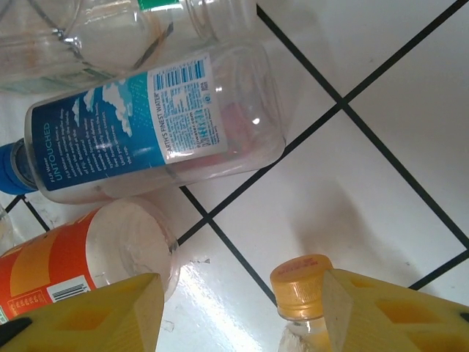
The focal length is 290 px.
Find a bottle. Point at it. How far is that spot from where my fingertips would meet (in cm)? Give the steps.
Where the fingertips would meet: pixel (240, 286), depth: about 9.3 cm
Bottle: pixel (191, 120), depth: about 11.4 cm
Ahead = object depth - fingertip depth = 11.4 - 9.3 = 2.1 cm
Right of the fingertips: about -1.9 cm
Down from the fingertips: about -5.7 cm
Distance = sqrt(ahead^2 + right^2 + down^2) = sqrt(2.1^2 + (-1.9)^2 + (-5.7)^2) = 6.4 cm
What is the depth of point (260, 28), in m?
0.16
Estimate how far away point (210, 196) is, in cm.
17.4
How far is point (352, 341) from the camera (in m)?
0.07
